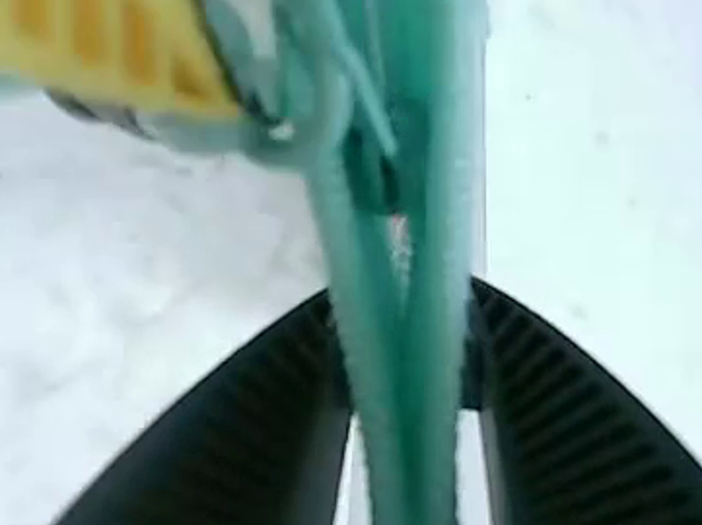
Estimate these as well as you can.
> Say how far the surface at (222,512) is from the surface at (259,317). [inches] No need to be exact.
~7 in
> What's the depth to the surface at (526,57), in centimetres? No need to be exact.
~30 cm
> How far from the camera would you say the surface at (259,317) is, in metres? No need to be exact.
~0.26 m
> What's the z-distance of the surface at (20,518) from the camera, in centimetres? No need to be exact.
~24 cm
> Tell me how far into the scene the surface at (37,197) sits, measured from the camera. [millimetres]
~227 mm
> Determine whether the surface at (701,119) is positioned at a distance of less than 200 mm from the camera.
no
